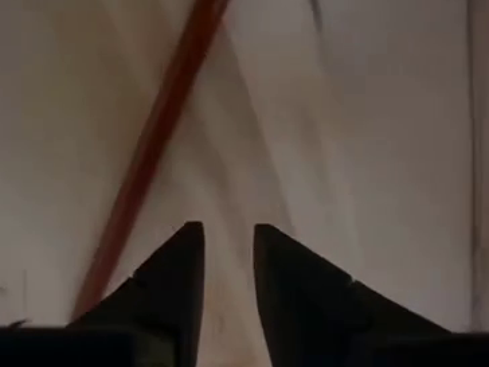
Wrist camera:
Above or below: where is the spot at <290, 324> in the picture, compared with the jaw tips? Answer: Below.
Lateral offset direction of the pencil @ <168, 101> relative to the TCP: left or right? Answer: Left.
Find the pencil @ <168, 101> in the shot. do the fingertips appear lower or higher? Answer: Lower.
